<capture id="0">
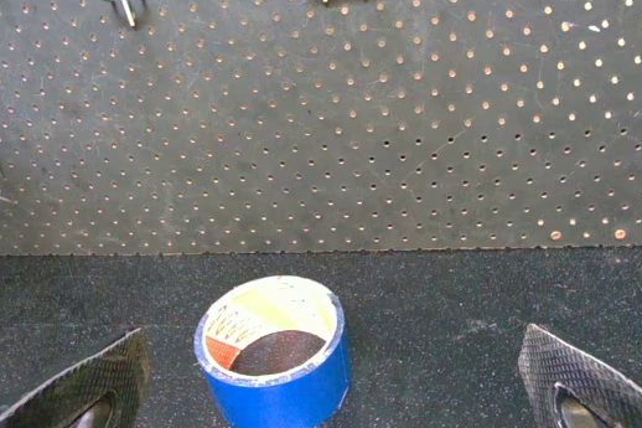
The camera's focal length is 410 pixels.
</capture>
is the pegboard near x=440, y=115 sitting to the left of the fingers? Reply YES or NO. NO.
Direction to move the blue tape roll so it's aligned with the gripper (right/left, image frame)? right
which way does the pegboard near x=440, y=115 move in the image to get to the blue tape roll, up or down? down
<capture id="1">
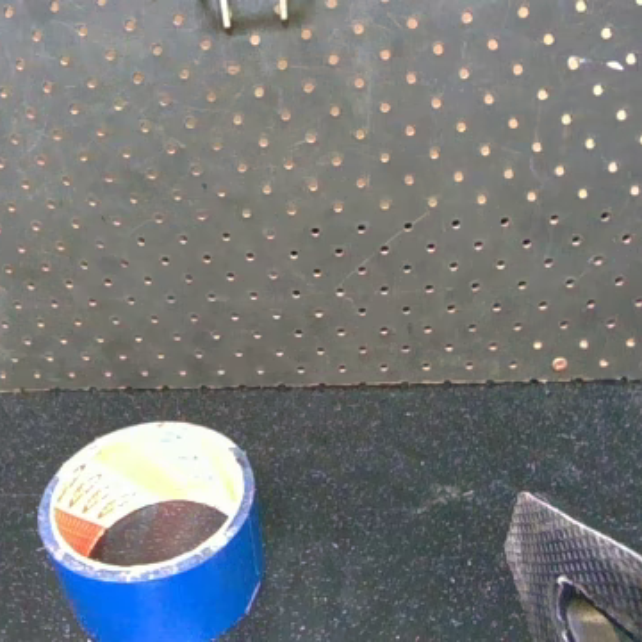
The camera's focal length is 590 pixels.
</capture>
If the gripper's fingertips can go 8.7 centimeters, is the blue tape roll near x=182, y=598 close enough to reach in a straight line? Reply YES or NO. NO.
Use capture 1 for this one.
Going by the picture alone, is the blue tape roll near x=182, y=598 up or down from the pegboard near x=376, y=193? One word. down
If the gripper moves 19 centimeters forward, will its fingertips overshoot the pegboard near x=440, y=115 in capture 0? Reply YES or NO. NO.
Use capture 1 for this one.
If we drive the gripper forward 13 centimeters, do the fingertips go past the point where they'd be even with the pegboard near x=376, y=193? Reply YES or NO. NO.
